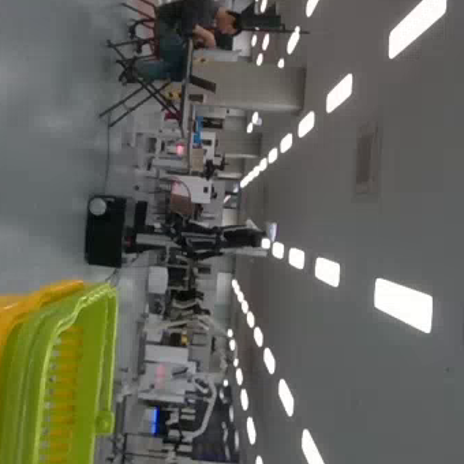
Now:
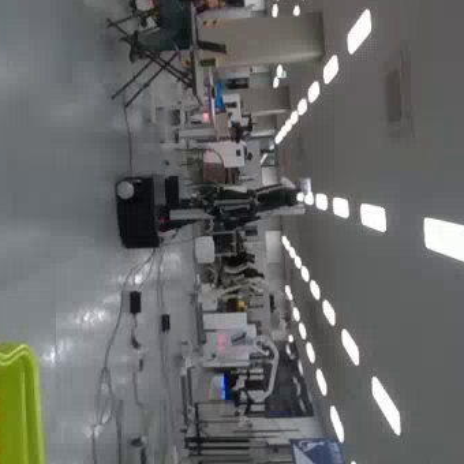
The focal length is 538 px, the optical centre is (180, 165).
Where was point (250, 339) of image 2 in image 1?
[190, 374]
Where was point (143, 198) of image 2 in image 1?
[114, 217]
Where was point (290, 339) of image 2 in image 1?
[224, 383]
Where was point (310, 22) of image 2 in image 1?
[293, 76]
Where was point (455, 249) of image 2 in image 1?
[401, 311]
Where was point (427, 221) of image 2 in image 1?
[379, 282]
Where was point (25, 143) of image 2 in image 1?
[16, 145]
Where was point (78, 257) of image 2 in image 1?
[43, 264]
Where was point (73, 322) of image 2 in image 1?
hidden
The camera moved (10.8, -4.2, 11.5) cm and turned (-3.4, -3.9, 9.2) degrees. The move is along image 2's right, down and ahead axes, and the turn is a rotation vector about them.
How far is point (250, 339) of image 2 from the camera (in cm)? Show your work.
Same point in image 1: (190, 374)
Lens distortion: small
Without the rotation = (190, 374) rotated by (3.4, 3.9, -9.2) degrees = (256, 332)
Disparity in y = 332 - 339 = -7 px, too small to triangulate
Depth by eye: about 732.1 cm
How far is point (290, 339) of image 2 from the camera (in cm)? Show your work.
Same point in image 1: (224, 383)
Lens distortion: small
Without the rotation = (224, 383) rotated by (3.4, 3.9, -9.2) degrees = (291, 336)
Disparity in y = 336 - 339 = -3 px, too small to triangulate
Depth by eye: about 976.8 cm
